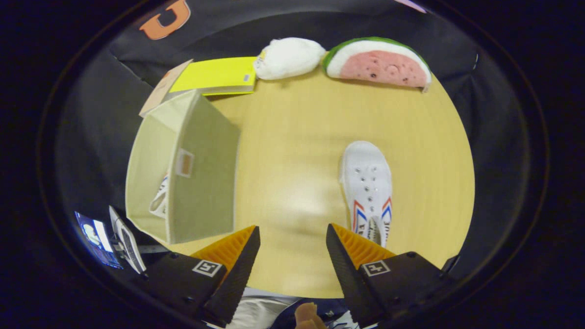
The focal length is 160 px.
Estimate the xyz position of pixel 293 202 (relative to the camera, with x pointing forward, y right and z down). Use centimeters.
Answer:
(27.5, 0.2, 7.8)

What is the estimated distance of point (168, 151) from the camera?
0.324 metres

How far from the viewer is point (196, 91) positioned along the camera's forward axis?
0.204 m

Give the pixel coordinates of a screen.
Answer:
(94,236)

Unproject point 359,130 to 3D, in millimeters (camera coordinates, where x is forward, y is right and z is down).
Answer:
(297, 138, -81)

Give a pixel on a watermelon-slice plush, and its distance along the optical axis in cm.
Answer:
(378,64), 24.4 cm

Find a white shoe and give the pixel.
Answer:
(160, 199)

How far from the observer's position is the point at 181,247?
0.272 metres

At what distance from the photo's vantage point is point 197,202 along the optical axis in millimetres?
198

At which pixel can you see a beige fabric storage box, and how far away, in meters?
(192, 169), 0.198 meters

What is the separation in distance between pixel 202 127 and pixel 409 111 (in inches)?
17.42

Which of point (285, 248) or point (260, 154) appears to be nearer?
point (285, 248)

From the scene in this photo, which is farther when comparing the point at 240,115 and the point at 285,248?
the point at 240,115

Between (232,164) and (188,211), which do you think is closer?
(188,211)

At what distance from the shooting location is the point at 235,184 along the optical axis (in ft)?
0.998

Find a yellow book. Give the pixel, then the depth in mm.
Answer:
[214, 75], 338 mm

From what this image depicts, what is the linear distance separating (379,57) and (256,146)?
0.367 m

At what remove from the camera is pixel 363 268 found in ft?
0.204

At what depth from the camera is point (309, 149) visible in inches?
12.02

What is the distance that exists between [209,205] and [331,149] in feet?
0.817

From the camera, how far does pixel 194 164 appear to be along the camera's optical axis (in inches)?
8.04

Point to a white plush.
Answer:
(288,57)

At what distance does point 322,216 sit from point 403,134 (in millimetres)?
259
